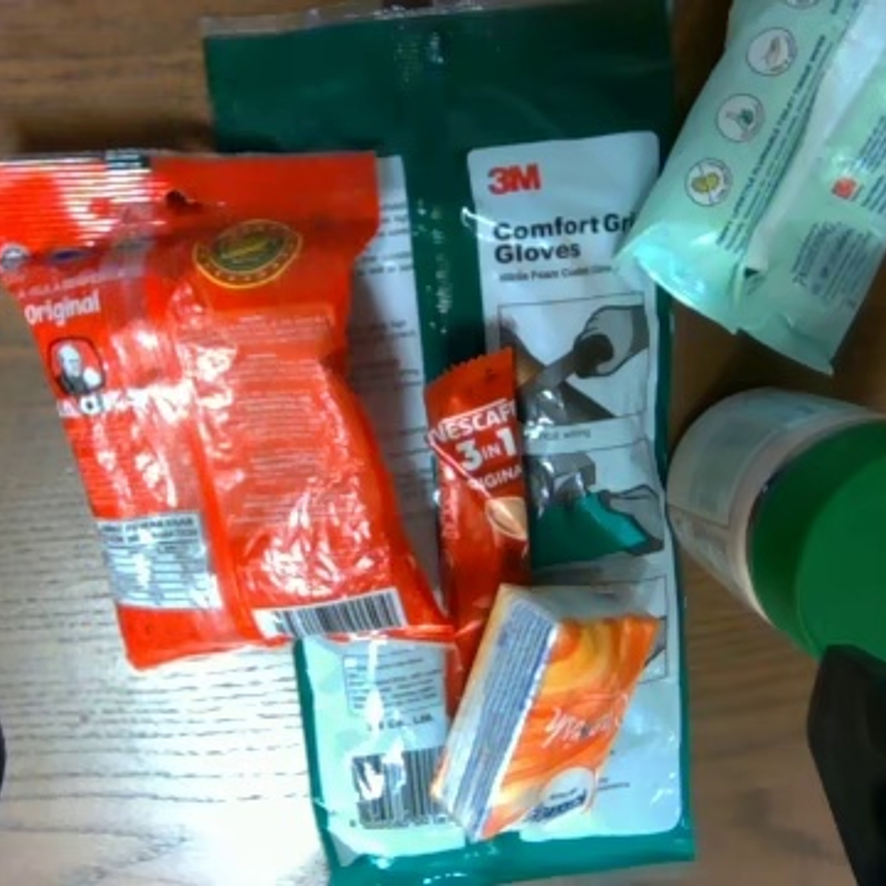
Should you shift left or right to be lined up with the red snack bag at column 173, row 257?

left

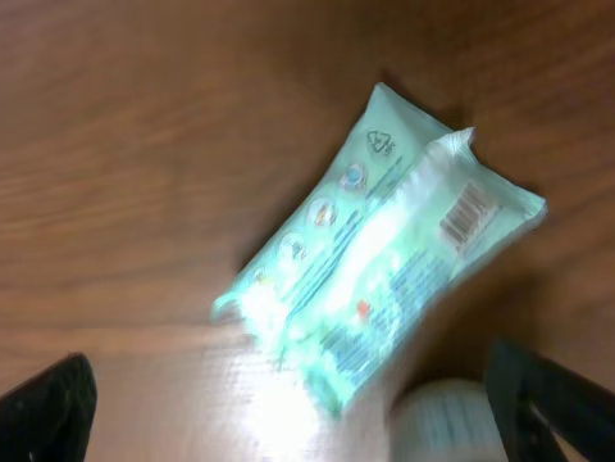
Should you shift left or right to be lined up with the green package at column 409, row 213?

right

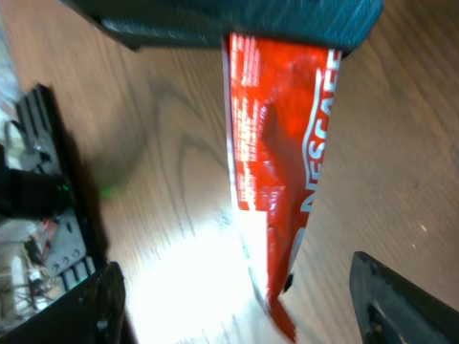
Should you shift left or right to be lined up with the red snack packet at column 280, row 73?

right

